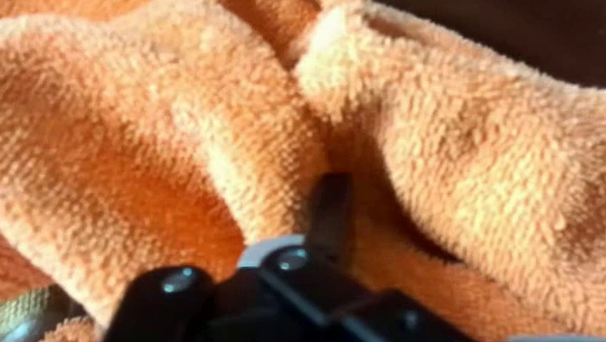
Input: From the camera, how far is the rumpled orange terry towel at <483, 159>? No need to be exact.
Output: The depth is 152 mm.
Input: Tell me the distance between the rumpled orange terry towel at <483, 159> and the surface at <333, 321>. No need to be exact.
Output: My estimate is 73 mm.
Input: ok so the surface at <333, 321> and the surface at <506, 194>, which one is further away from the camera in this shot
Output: It would be the surface at <506, 194>.
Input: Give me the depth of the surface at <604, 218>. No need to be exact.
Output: It's 147 mm away.
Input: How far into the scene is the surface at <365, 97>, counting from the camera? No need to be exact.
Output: It's about 158 mm away.
